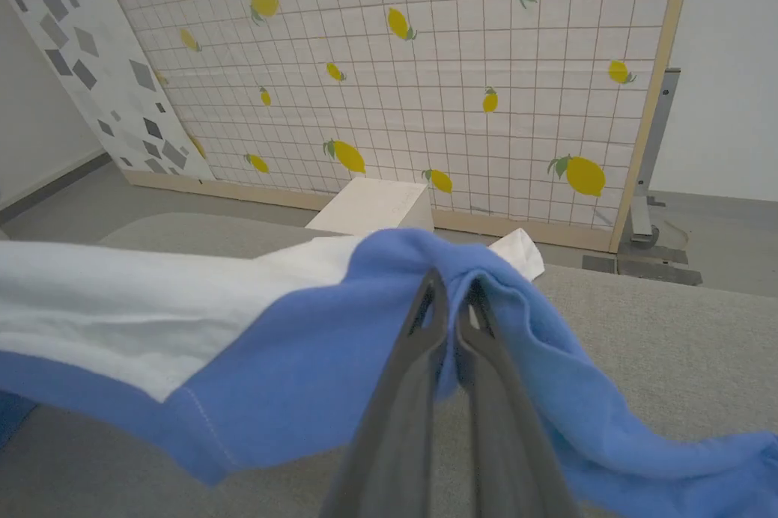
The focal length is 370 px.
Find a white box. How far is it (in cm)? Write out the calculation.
Pixel: (376, 204)
Edge pixels: (325, 206), (430, 206)
Apparent span = 430 - 325 = 105 px
Actual span: about 26.3 cm
Depth = focal length * actual span / apparent span = 370 * 26.3 / 105 = 92.7 cm
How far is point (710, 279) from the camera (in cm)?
77.5
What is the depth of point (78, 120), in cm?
153.8
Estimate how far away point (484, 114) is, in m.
0.763
